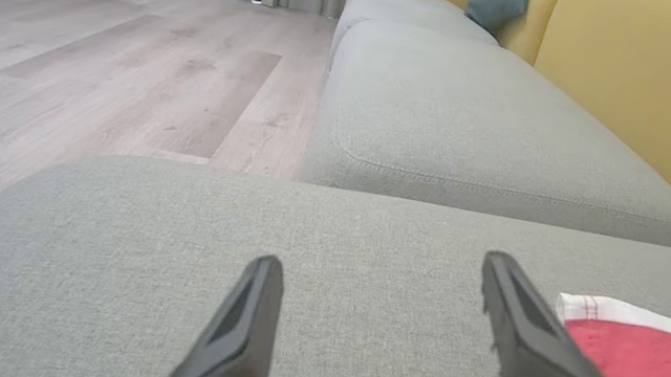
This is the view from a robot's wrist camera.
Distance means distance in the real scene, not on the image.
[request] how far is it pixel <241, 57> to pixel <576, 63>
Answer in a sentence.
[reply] That's roughly 55.8 inches.
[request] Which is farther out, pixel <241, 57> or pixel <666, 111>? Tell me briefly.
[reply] Pixel <241, 57>.
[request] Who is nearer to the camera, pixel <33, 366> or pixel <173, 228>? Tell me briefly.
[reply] Should be pixel <33, 366>.
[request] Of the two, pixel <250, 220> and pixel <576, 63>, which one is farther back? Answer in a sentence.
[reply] Pixel <576, 63> is deeper.
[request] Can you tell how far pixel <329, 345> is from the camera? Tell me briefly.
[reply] About 10.9 inches.
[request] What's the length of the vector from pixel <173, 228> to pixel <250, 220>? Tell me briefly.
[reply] About 2.2 inches, straight-line.
